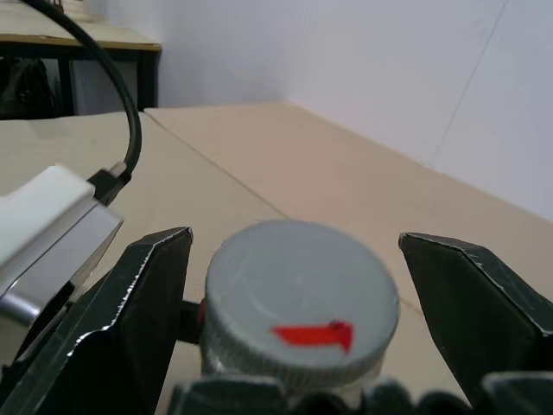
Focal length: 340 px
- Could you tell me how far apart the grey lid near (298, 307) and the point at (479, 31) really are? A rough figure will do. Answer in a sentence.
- The actual distance between the grey lid near (298, 307) and the point at (479, 31) is close to 672 mm.
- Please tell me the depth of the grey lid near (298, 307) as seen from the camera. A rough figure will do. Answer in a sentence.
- In camera coordinates, the grey lid near (298, 307) has a depth of 66 mm.
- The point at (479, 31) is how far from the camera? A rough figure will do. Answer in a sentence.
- The point at (479, 31) sits 557 mm from the camera.
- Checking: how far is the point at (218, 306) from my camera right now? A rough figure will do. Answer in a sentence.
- The range from the camera to the point at (218, 306) is 69 mm.
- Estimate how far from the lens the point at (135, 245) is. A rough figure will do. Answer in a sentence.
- The point at (135, 245) lies at roughly 74 mm from the camera.
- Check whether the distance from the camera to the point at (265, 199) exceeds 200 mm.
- Yes.
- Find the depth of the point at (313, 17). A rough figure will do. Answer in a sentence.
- The distance between the lens and the point at (313, 17) is 759 mm.
